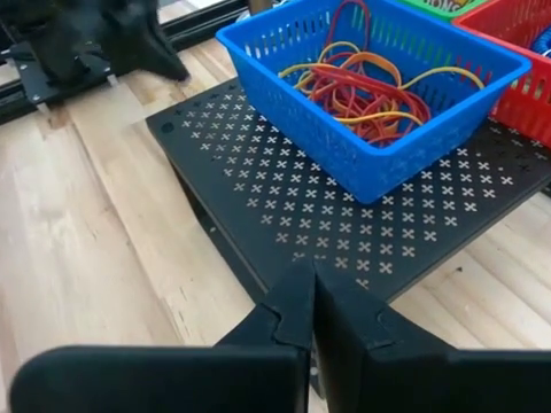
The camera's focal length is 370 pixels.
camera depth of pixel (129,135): 49.9 cm.
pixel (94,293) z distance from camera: 35.6 cm.
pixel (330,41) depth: 28.4 cm.
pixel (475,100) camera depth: 17.4 cm.
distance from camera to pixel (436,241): 19.5 cm.
